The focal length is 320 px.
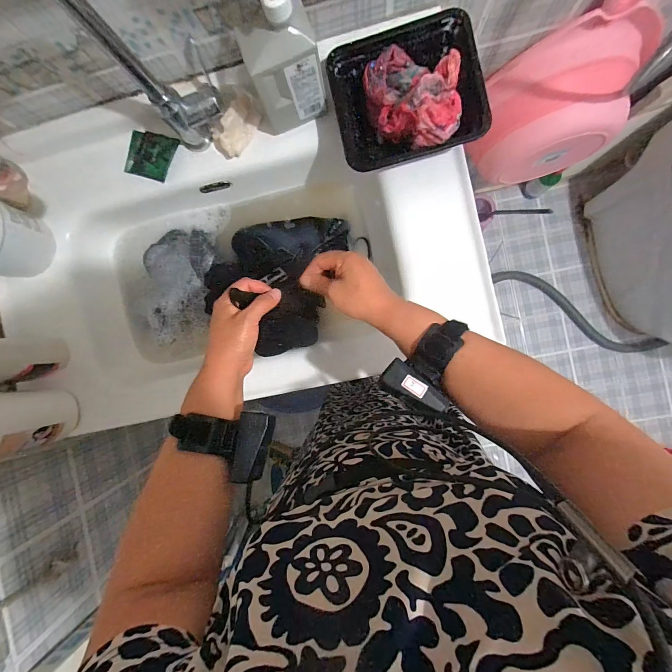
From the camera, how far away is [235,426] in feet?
1.091

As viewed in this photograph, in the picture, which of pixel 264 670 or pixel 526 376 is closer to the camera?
pixel 264 670

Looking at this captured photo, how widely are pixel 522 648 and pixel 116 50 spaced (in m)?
0.595

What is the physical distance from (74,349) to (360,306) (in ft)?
1.754

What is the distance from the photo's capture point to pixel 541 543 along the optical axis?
0.187 m

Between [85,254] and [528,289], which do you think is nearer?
[85,254]

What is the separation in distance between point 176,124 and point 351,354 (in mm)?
426

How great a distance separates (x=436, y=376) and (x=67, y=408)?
0.597 metres

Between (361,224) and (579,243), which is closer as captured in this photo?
(361,224)

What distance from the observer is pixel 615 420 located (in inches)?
10.10

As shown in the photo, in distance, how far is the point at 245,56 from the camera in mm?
385

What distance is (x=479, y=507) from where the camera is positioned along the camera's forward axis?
0.225 m

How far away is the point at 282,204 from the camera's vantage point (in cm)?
61.4

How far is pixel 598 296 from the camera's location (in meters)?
1.223

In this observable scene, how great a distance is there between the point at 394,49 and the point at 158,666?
655 millimetres

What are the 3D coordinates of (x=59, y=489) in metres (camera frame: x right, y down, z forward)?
(-0.515, 0.286, 0.606)

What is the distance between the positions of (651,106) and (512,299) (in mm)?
616

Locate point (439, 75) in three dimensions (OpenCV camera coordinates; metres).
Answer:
(0.126, -0.316, 0.394)

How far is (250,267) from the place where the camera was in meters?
0.599

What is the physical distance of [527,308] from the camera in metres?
1.231

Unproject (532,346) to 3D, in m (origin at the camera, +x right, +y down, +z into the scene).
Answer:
(0.745, 0.041, 1.234)

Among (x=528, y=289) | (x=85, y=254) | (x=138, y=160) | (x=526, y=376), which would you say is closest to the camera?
(x=526, y=376)

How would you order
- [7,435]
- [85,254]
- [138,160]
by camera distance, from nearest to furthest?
[7,435] < [138,160] < [85,254]
